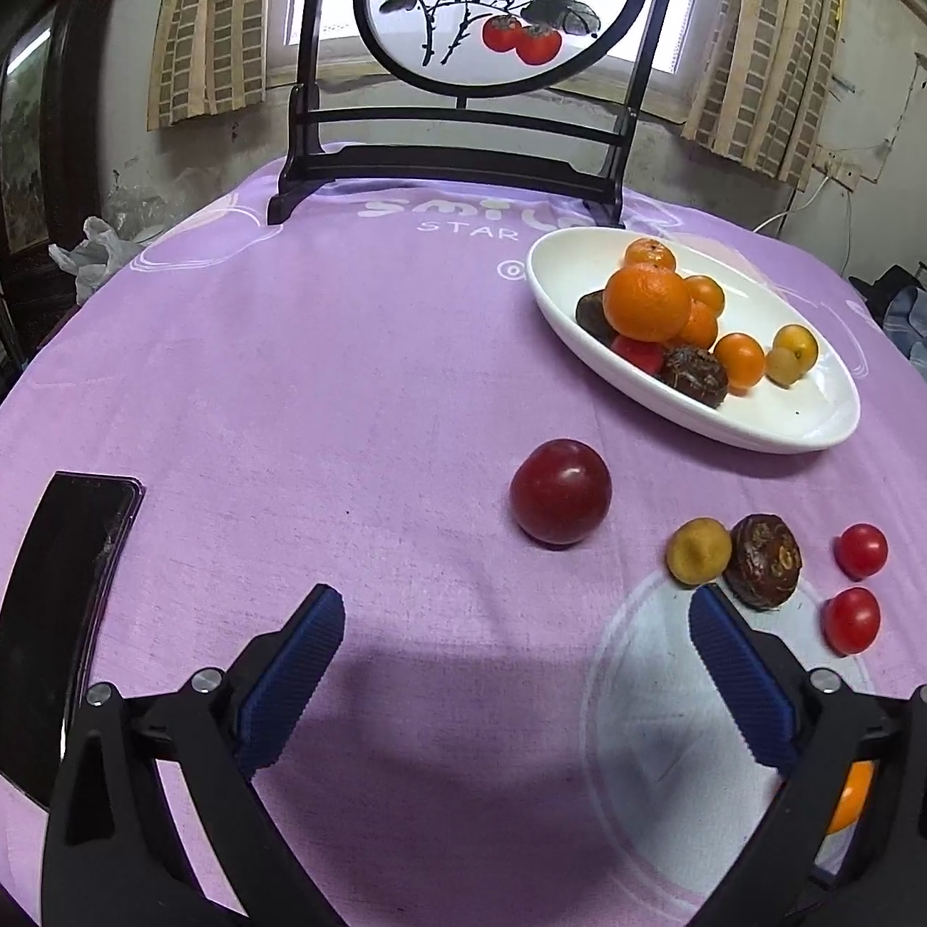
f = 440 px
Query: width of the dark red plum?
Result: Around 1.4 inches.
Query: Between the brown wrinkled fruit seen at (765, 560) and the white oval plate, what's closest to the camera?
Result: The brown wrinkled fruit.
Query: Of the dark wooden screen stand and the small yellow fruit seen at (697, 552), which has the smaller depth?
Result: The small yellow fruit.
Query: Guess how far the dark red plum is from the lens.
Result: Around 6.0 inches.
